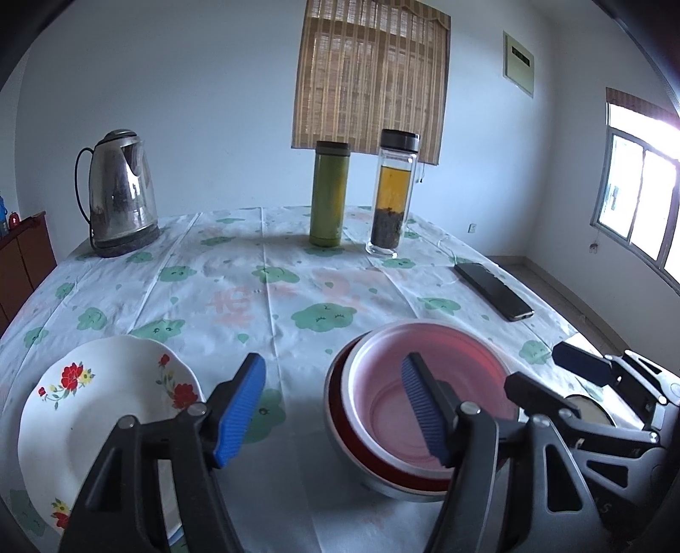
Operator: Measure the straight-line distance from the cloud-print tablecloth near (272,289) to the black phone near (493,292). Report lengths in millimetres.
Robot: 340 millimetres
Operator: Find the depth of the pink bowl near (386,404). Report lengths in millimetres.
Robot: 176 millimetres
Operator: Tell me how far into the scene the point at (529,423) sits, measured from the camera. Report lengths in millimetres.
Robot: 62 millimetres
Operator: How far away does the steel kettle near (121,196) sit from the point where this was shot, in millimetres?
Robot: 351 millimetres
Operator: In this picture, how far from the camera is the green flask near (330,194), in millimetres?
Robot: 415 millimetres
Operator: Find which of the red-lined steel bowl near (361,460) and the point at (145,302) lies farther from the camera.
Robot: the point at (145,302)
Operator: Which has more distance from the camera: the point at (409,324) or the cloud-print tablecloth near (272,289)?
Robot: the cloud-print tablecloth near (272,289)
